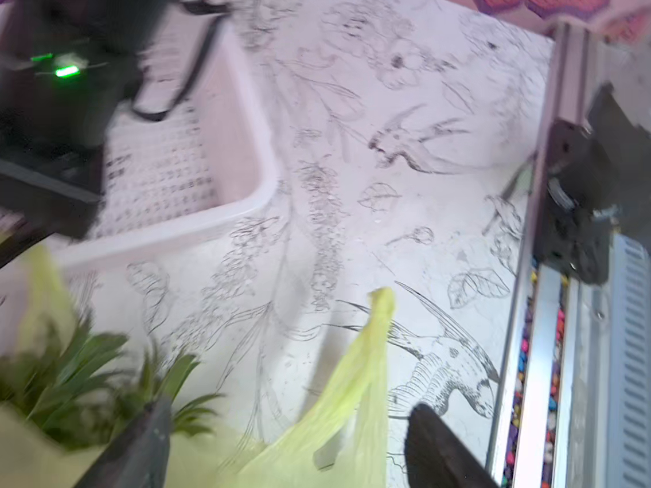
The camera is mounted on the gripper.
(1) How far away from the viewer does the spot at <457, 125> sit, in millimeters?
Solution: 496 mm
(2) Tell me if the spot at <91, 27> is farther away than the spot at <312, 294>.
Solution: no
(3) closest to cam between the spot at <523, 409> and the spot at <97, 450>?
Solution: the spot at <97, 450>
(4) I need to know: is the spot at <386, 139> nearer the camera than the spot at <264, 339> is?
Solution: no
